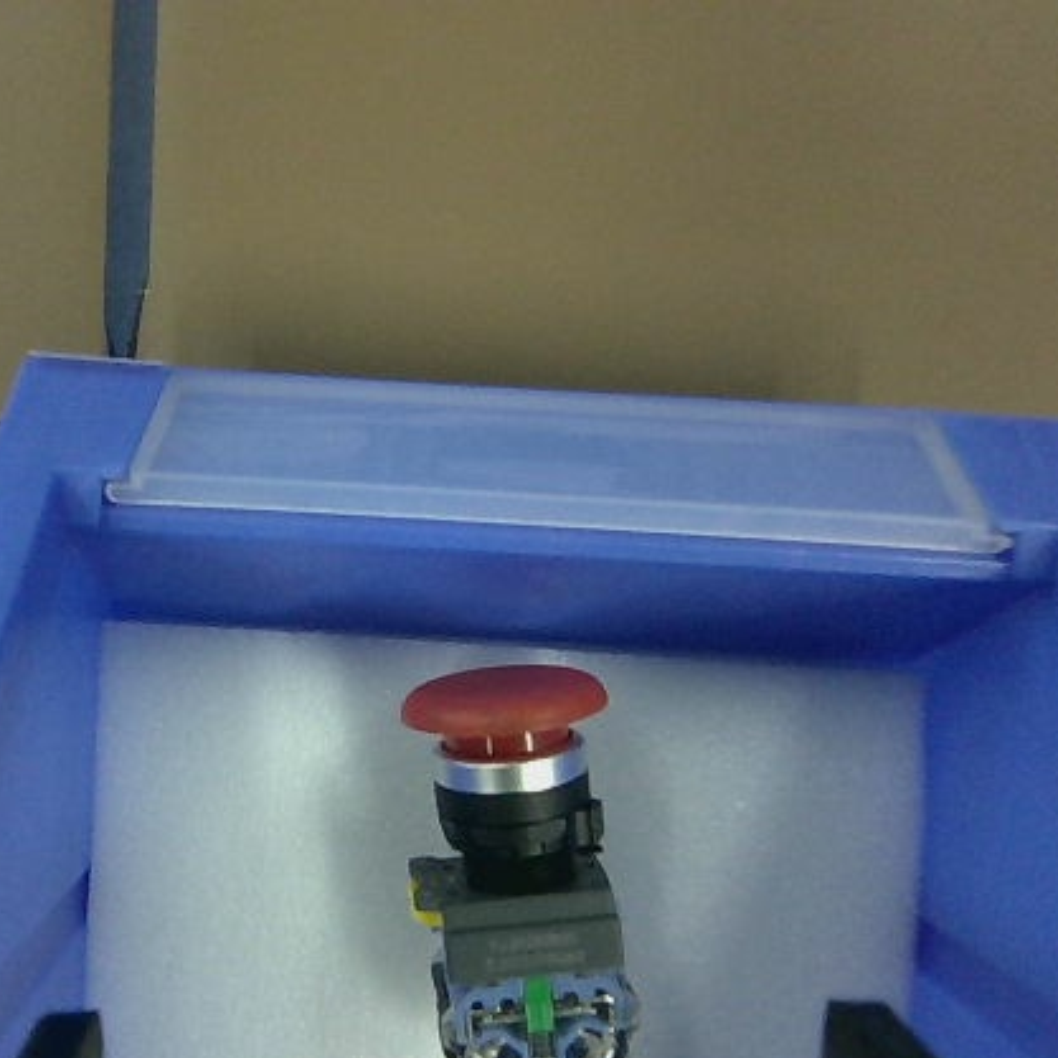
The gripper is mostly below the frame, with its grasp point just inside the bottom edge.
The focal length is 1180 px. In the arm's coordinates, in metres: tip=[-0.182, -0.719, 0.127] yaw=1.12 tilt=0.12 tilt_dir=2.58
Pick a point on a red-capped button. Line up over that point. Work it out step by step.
Red-capped button: at (508, 711)
Where the gripper would land: (431, 923)
Gap right in the image ≈ 0.015 m
Gap up in the image ≈ 0.041 m
Image right, in the arm's axes = (cos(yaw), sin(yaw)) = (cos(1.12), sin(1.12)) = (0.436, 0.900)
Image up, in the arm's axes = (-sin(yaw), cos(yaw)) = (-0.900, 0.436)
Move = gap right * image right + gap up * image up = 0.015 * (0.436, 0.900) + 0.041 * (-0.900, 0.436) = (-0.030, 0.031) m
Goal = tip + move = (-0.182, -0.719) + (-0.030, 0.031) = (-0.212, -0.688) m
Length of the move = sqrt((-0.030)^2 + 0.031^2) = 0.043 m
Lined up before the move (within 0.02 m)? 0.043 >= 0.02, so no
